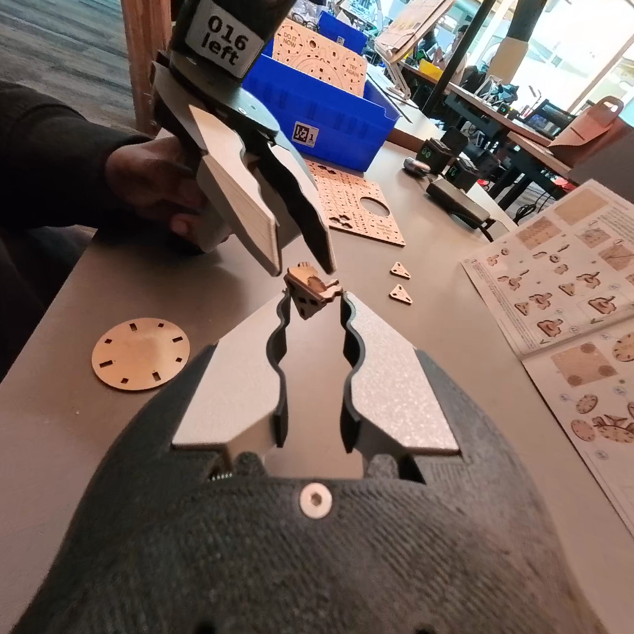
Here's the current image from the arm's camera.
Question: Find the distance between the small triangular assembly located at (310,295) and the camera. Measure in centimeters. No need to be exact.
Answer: 13 centimeters, roughly.

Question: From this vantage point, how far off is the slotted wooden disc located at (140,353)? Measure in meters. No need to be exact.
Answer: Its depth is about 0.17 meters.

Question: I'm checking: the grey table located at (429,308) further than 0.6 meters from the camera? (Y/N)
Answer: N

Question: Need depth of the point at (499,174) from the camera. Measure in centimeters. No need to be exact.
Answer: It's roughly 244 centimeters from the lens.

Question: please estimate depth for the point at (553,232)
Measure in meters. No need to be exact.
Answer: The point at (553,232) sits about 0.34 meters away.

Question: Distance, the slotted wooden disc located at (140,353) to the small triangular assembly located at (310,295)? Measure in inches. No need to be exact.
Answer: Estimated: 5 inches.

